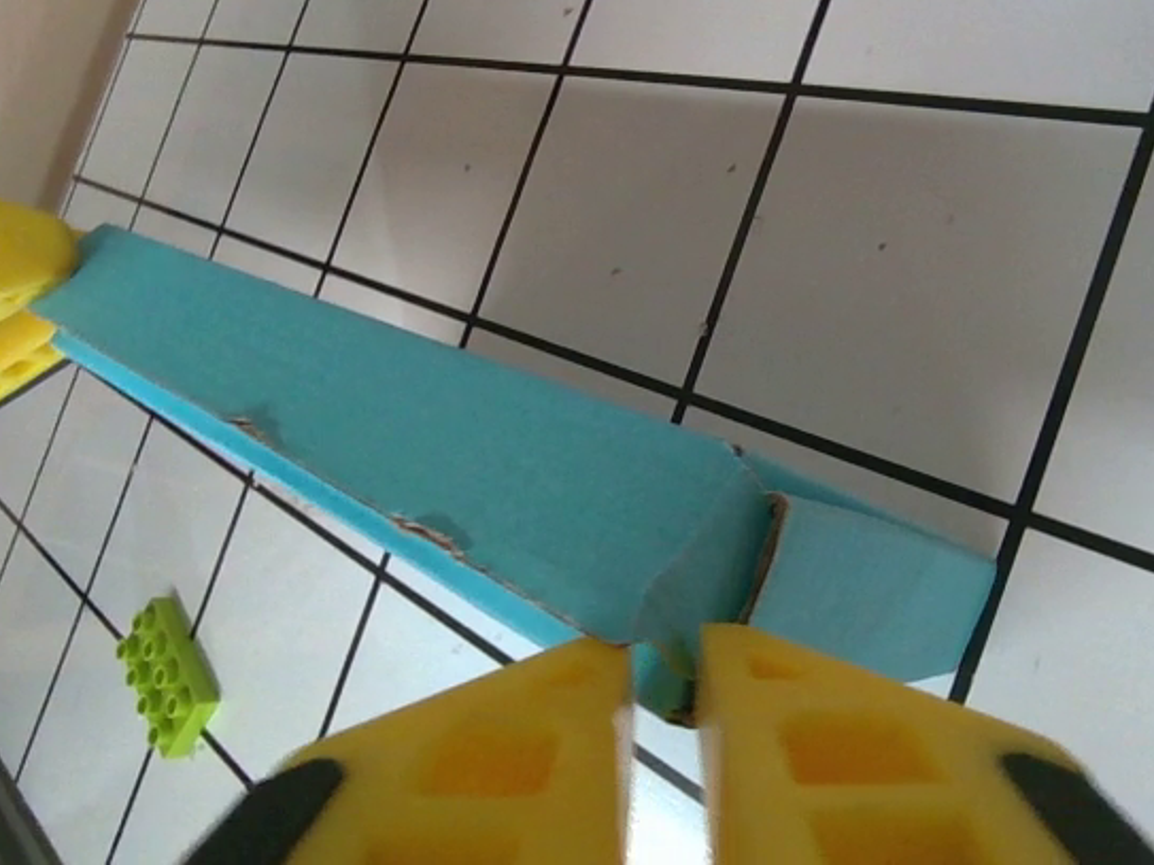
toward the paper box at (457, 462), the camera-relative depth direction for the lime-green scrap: closer
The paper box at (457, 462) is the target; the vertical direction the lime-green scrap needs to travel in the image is up.
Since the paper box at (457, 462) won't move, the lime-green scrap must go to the right in the image to meet it.
